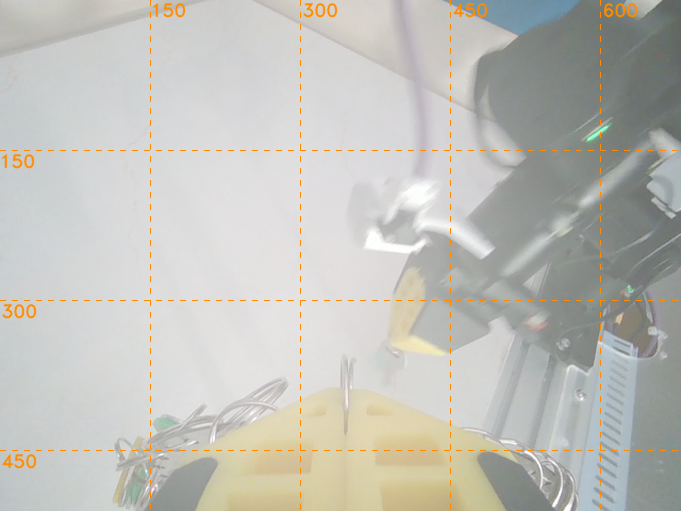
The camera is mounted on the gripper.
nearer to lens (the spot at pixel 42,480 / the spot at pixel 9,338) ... spot at pixel 42,480
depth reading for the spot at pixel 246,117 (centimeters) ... 56.2
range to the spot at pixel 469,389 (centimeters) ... 37.8
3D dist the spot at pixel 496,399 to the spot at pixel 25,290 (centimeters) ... 42.0
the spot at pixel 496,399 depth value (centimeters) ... 37.7
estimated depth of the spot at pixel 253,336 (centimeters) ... 36.6
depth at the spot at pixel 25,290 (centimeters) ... 34.7
